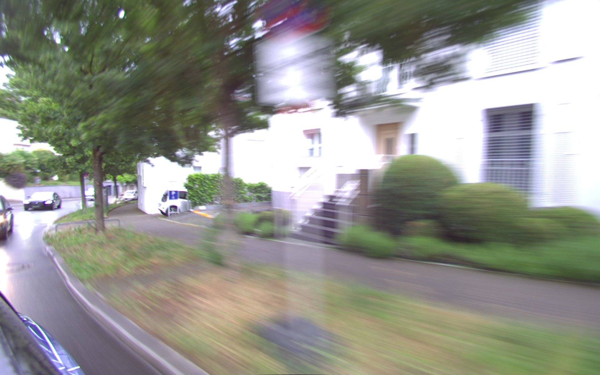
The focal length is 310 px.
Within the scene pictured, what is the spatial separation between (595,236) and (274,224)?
6283 millimetres

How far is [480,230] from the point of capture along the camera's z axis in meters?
5.18

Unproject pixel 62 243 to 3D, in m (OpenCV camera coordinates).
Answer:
(-6.42, 1.53, 8.57)

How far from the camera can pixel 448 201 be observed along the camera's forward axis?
221 inches

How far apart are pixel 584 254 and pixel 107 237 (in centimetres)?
997

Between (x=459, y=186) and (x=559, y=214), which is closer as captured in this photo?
(x=559, y=214)

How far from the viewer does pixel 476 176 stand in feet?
25.0

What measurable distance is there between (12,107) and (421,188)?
20525mm

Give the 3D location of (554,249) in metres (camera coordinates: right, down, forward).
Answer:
(3.80, 0.90, 4.57)

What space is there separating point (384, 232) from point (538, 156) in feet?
13.3

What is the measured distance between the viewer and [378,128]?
10.0m

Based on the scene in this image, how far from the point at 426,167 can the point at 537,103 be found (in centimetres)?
322

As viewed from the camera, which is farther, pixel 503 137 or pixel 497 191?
pixel 503 137

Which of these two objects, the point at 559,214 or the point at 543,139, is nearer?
the point at 559,214

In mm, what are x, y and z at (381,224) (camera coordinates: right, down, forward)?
(1901, 816, 6924)

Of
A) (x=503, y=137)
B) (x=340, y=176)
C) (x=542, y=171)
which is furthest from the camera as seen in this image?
(x=340, y=176)

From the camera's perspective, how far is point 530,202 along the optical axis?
17.0ft

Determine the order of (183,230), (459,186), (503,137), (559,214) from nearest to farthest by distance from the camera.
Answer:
(559,214)
(459,186)
(503,137)
(183,230)

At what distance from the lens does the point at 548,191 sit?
666 cm

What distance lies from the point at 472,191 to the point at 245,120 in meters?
4.26

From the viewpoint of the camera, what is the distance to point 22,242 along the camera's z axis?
9.52 meters

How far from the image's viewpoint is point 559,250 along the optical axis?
4.47m

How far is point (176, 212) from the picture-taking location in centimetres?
1587
